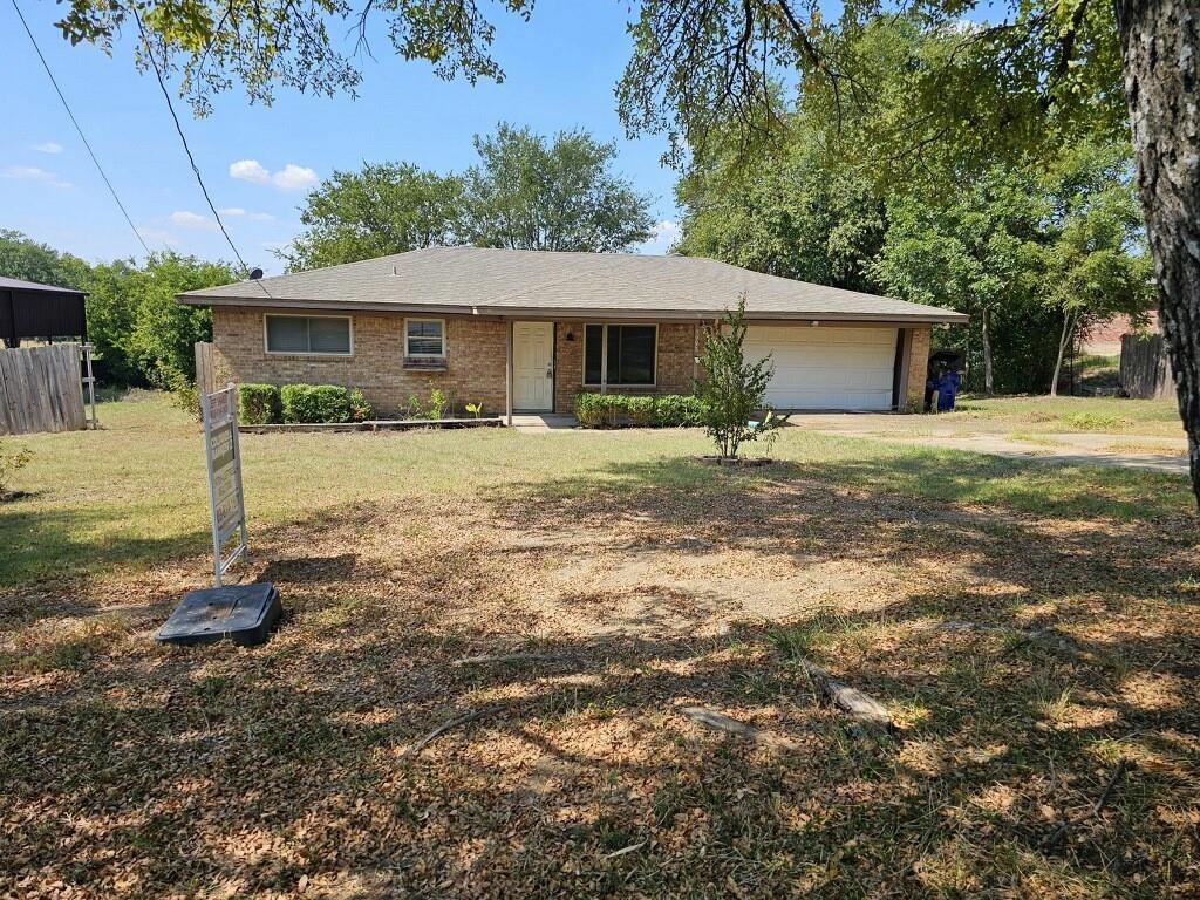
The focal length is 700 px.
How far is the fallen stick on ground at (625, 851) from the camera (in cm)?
214.8
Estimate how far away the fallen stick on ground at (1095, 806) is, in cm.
223.6
